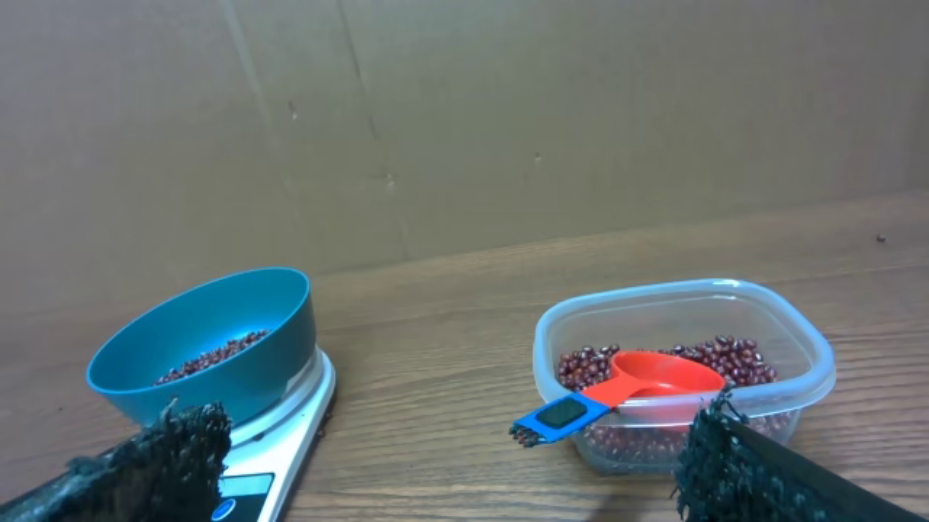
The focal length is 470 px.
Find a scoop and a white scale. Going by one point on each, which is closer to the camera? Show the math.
Scoop: pixel (566, 415), depth: about 22.2 cm
White scale: pixel (272, 441), depth: about 34.7 cm
Comparison: 22.2 < 34.7
Closer: scoop
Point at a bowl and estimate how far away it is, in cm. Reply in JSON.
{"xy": [256, 299], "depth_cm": 44.7}
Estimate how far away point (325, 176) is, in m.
0.62
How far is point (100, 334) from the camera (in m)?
0.65
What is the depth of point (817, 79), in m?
0.50
